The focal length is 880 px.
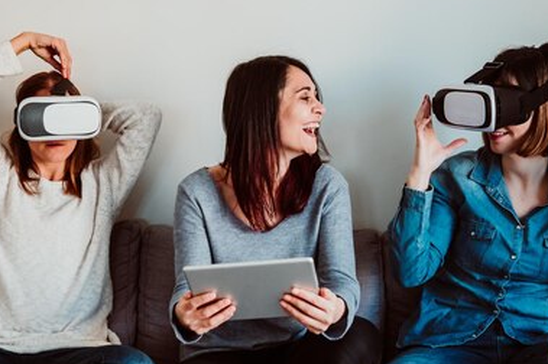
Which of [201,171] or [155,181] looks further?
[155,181]

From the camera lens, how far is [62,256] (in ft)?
6.99

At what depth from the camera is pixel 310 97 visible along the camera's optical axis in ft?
6.48

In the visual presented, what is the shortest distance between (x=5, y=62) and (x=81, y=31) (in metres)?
0.31

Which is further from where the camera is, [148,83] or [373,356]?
[148,83]

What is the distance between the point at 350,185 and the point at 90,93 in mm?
763

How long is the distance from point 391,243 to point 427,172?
180 millimetres

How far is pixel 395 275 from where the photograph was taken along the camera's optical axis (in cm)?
199

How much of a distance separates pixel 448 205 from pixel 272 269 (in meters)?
0.55

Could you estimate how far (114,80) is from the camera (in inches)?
94.9

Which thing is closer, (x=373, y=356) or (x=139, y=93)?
(x=373, y=356)

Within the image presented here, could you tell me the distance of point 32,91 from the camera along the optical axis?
214cm

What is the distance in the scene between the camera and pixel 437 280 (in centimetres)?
205

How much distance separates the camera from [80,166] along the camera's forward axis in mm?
2198

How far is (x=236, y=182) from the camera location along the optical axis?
201cm

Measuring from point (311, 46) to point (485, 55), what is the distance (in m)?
0.45

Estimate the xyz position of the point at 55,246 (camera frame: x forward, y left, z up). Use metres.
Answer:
(2.13, 0.53, -0.15)

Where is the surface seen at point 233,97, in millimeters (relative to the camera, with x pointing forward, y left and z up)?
(2003, 92, 193)

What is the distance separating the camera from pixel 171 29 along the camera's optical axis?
2363 mm

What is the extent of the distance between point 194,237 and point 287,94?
0.38 meters

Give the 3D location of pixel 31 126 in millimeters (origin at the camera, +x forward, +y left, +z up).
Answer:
(1964, 543, 125)
